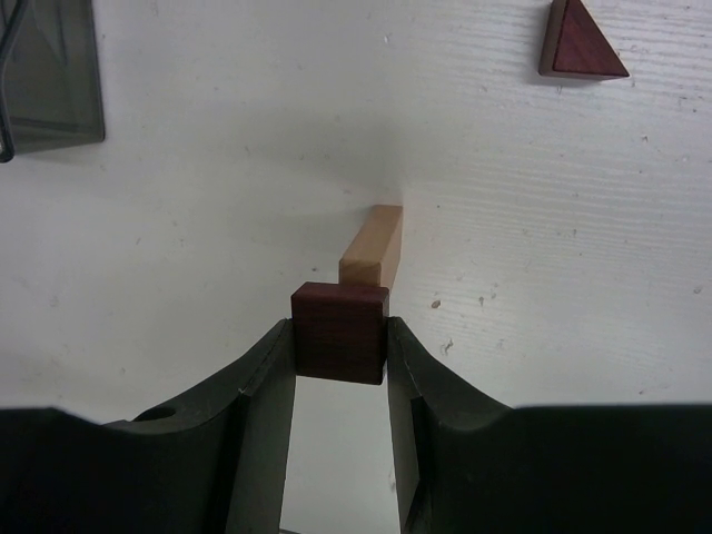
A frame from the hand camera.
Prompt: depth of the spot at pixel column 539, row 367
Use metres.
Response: 0.25 metres.

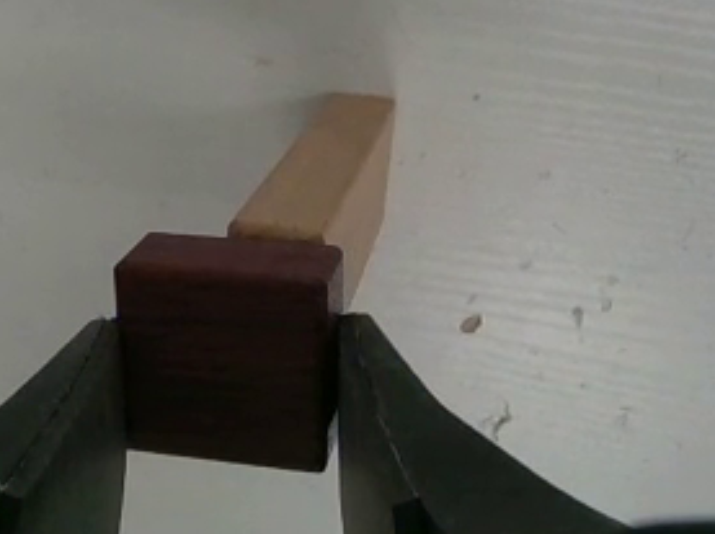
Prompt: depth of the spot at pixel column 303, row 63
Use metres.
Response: 0.23 metres.

